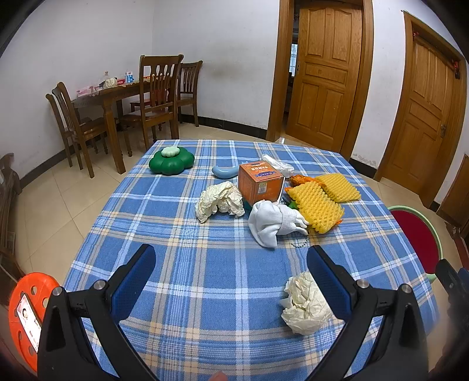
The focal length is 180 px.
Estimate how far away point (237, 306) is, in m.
0.158
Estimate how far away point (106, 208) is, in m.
0.253
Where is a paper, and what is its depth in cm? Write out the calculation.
Position in the image: (223, 196)
Opposite edges: (196, 204), (242, 197)
Size in the image = sqrt((242 - 196)^2 + (204 - 197)^2) = 47 px
Physical size: about 6.4 cm
Distance = focal length * physical size / size in the image = 180 * 6.4 / 47 = 24.5 cm
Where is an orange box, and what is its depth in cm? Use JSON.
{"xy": [259, 181], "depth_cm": 22.4}
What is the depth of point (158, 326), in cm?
13.2
